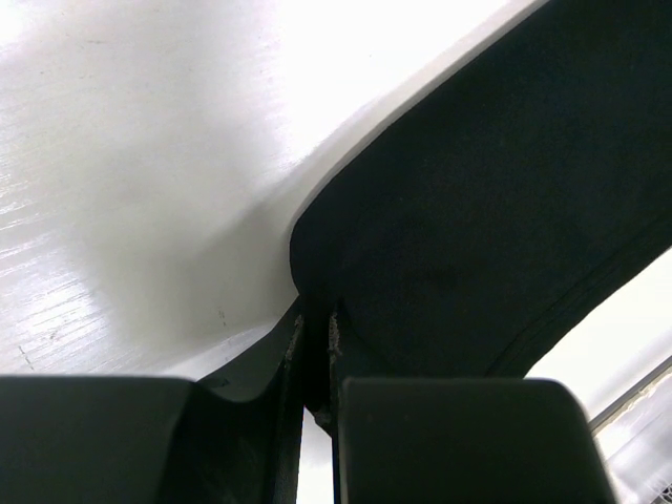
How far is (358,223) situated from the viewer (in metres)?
0.144

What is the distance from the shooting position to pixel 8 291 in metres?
0.103

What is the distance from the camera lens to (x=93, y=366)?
12.2 centimetres

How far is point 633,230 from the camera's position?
215mm

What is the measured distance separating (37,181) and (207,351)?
71 millimetres

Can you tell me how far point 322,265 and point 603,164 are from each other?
14.0cm

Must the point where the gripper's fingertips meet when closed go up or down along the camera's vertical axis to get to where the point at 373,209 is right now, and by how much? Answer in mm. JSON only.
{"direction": "up", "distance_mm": 33}

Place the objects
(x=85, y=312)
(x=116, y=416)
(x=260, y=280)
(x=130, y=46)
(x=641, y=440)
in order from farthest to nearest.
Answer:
(x=641, y=440) > (x=260, y=280) > (x=85, y=312) > (x=130, y=46) > (x=116, y=416)

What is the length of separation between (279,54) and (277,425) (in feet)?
0.303

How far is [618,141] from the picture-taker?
184 mm

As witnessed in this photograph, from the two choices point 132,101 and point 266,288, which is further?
point 266,288

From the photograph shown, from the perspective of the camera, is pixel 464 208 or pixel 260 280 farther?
pixel 464 208

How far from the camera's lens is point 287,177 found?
0.126 meters

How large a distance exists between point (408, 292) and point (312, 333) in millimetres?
55

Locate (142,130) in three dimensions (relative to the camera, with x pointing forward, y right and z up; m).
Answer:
(0.101, -0.048, 0.031)

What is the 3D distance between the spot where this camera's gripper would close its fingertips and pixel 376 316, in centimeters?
2.9

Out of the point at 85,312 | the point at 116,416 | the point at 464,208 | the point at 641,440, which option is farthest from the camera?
the point at 641,440

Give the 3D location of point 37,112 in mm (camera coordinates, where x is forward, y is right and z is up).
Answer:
(90, -66, 32)

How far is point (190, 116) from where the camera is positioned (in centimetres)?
10.5

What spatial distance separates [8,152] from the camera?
91mm

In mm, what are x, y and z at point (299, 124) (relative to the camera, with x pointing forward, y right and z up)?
(120, -11, 38)

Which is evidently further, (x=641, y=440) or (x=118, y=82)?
(x=641, y=440)

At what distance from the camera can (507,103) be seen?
15.1 centimetres

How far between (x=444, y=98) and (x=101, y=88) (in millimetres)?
102

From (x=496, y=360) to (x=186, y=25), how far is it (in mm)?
199

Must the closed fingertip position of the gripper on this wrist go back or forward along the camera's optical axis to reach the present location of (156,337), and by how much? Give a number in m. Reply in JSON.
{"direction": "back", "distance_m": 0.021}

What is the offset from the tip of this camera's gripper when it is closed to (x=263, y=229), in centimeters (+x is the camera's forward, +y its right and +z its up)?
(-2.0, -1.7, 2.5)
